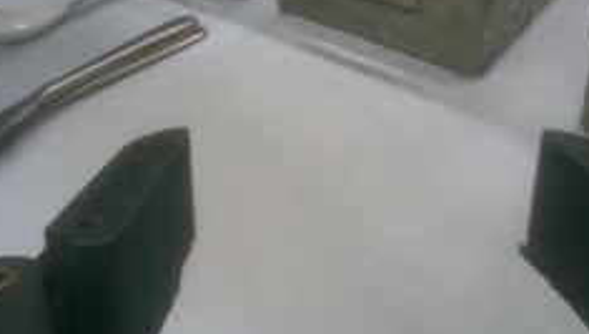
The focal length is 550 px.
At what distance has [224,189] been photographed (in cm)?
26.0

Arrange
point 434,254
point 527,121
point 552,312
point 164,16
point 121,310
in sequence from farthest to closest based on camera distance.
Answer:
point 164,16, point 527,121, point 434,254, point 552,312, point 121,310

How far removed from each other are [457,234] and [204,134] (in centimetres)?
14.0

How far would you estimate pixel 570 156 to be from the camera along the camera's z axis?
8.8cm

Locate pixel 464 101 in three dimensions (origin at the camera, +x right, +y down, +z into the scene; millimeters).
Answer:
(86, -33, 271)

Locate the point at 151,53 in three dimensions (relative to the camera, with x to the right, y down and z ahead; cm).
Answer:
(-9.1, -7.3, 34.8)

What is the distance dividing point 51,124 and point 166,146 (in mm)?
257

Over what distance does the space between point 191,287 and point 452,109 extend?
149 mm

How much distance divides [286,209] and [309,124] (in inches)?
2.15

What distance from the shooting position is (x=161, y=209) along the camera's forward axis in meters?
0.085

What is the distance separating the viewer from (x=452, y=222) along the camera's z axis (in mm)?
225

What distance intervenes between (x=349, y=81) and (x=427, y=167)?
0.076 m

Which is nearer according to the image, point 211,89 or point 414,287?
point 414,287

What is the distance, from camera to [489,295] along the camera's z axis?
0.201 meters

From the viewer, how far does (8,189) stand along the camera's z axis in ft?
0.939

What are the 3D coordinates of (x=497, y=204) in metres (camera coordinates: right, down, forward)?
(0.085, 0.016, 0.226)

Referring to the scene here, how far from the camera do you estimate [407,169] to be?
24.8 cm

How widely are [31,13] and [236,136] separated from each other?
231 millimetres

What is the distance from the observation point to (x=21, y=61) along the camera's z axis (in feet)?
1.219

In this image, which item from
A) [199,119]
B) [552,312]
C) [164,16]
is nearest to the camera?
[552,312]

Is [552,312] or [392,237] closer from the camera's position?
[552,312]

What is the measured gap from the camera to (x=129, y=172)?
84 millimetres

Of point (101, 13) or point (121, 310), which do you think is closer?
point (121, 310)
